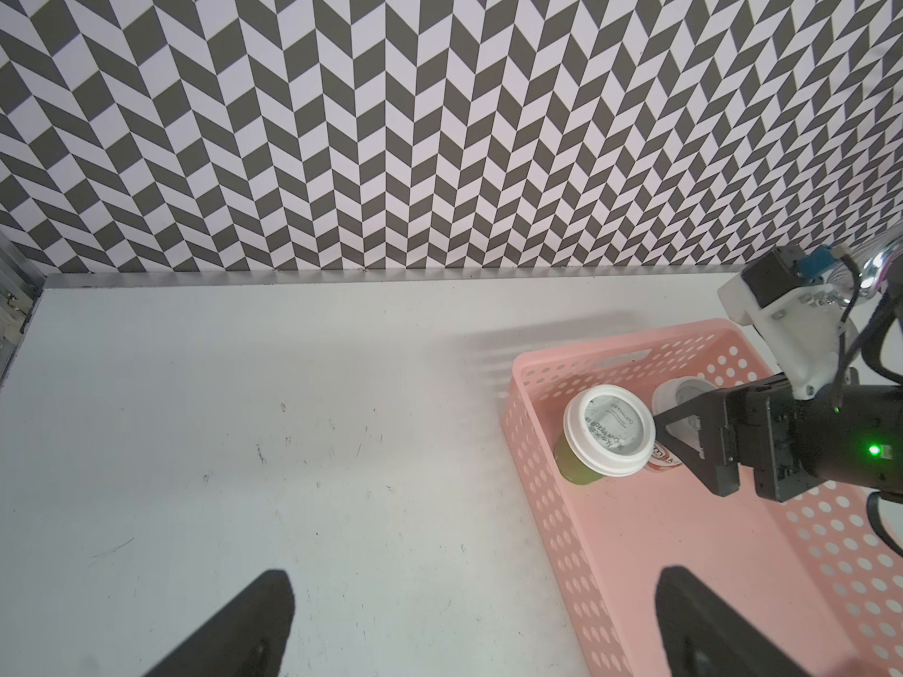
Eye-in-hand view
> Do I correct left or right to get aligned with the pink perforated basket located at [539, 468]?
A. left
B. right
B.
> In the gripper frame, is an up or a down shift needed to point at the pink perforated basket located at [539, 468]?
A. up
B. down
B.
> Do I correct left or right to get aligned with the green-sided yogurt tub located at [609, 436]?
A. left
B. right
B.
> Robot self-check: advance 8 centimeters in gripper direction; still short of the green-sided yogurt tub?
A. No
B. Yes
B.
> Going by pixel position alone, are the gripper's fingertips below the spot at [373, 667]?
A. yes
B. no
B.
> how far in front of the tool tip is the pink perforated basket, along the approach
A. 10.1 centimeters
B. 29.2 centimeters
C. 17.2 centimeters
C.
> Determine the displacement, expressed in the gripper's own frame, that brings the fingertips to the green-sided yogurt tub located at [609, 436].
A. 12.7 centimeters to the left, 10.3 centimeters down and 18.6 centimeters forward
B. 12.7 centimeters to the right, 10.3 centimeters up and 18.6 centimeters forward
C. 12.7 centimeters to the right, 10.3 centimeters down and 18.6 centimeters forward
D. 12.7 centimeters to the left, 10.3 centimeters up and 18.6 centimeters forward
C.
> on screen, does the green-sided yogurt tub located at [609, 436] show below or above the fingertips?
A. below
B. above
B.
